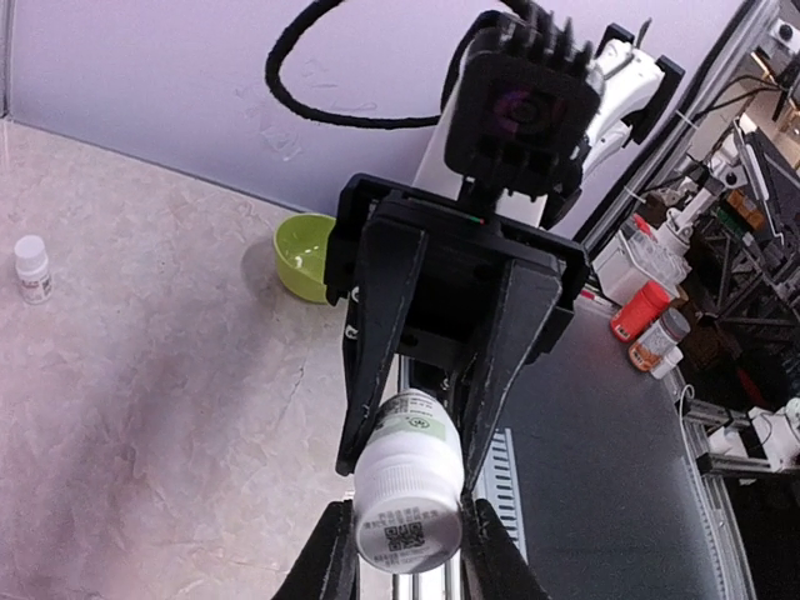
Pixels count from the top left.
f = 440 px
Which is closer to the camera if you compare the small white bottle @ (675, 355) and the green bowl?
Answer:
The green bowl sits closer.
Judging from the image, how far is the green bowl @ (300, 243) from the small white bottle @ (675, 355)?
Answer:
My estimate is 61.7 centimeters.
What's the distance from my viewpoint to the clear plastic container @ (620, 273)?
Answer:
About 75.0 centimeters.
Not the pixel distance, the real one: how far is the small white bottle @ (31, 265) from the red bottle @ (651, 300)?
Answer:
About 81.3 centimeters.
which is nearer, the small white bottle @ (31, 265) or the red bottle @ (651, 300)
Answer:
Looks like the small white bottle.
